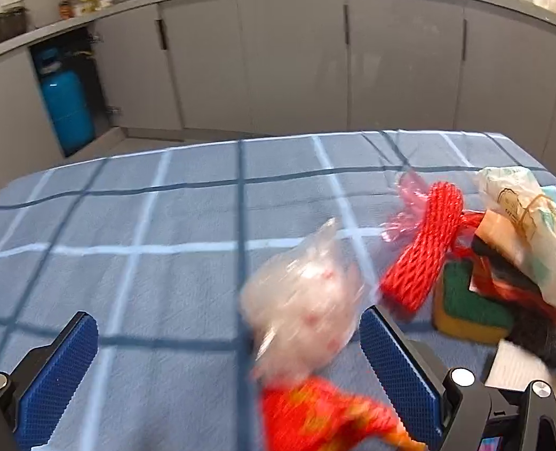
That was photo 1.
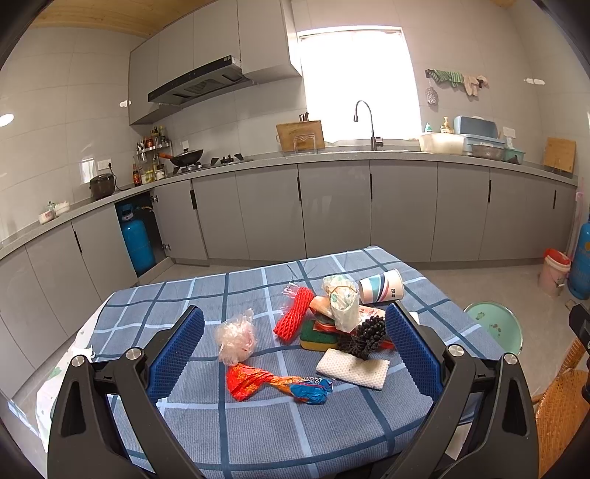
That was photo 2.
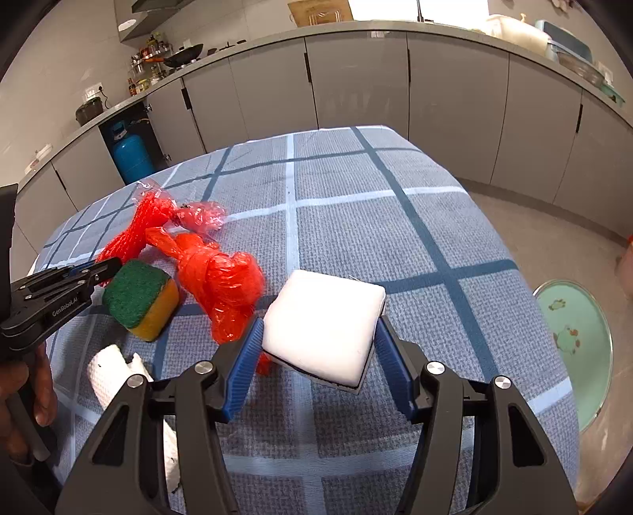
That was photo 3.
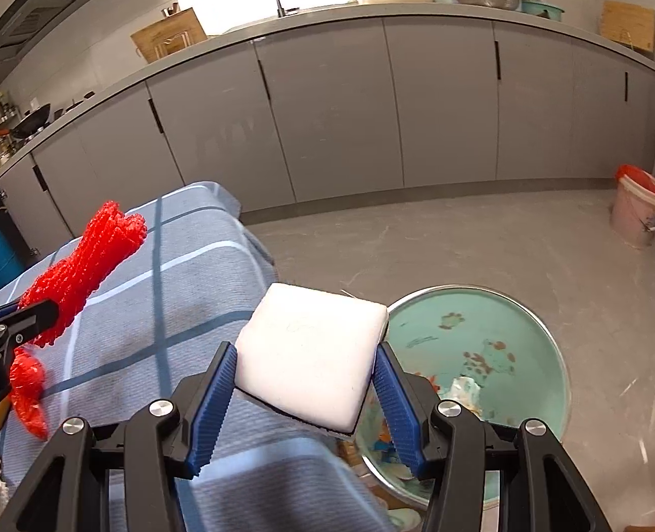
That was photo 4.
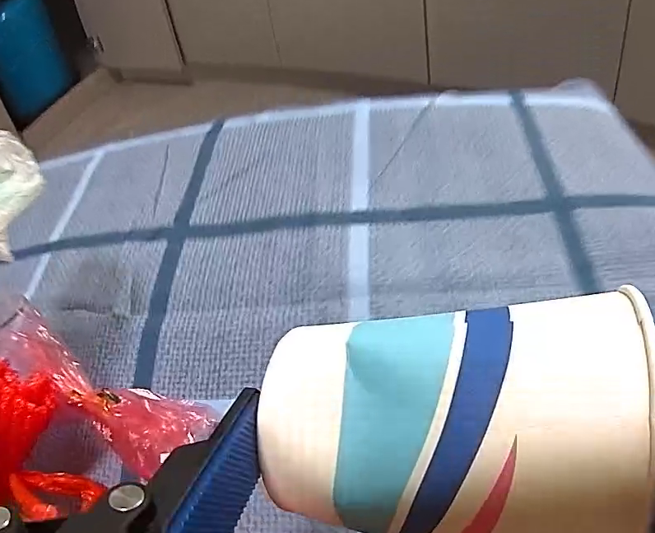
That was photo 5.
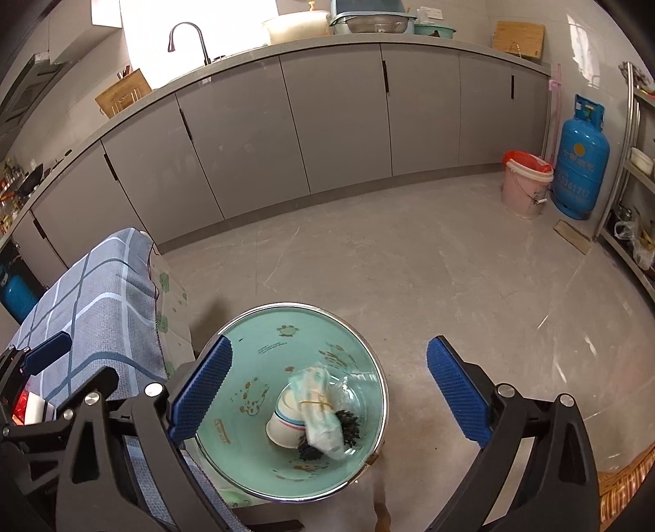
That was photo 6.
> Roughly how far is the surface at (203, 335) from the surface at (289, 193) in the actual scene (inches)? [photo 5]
About 3.9 inches
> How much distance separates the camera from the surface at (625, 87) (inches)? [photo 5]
About 34.1 inches
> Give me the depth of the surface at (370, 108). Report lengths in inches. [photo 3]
About 35.2 inches
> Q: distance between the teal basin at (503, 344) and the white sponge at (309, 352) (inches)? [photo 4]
About 11.8 inches
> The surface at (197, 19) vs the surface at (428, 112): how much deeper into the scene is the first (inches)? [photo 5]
About 39.7 inches
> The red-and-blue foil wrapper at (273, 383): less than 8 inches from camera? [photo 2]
No
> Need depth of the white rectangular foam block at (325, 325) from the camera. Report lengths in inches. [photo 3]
About 4.5 inches
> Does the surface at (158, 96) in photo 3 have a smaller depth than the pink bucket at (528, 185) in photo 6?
No
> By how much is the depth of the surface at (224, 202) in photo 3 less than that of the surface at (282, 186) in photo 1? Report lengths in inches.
4.7 inches
